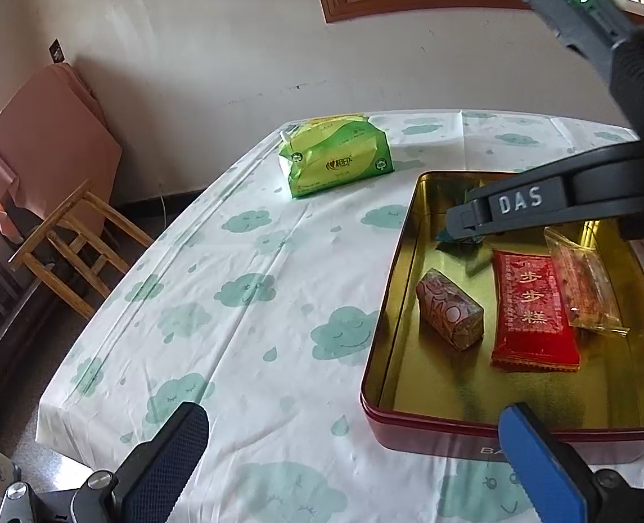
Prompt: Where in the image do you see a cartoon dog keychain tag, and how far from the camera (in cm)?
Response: I don't see a cartoon dog keychain tag.

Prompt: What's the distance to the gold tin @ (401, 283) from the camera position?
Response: Depth: 23.5 cm.

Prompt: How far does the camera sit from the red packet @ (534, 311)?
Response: It's 20.5 cm away.

